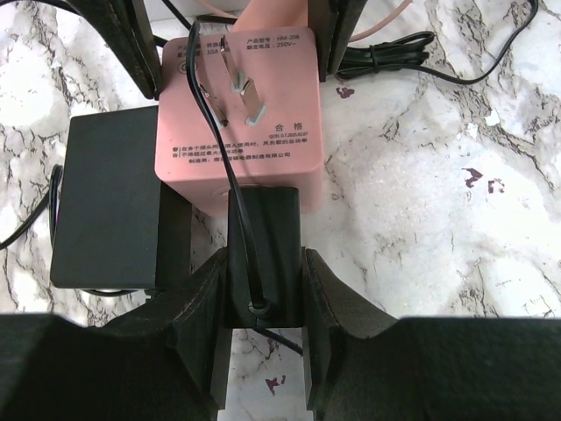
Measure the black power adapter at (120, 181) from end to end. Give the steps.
Real size ~ 7.1 cm
Edges: (120, 110), (120, 288)
Size in pixels = 288 - 110 = 178 px
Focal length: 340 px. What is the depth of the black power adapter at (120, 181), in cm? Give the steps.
Distance = focal length * real size / size in pixels = 340 * 7.1 / 178 = 13.6 cm
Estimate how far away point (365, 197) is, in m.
0.17
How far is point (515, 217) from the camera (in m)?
0.16
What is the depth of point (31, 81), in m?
0.22
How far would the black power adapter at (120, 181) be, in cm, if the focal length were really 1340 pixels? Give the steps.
Distance = focal length * real size / size in pixels = 1340 * 7.1 / 178 = 53.4 cm
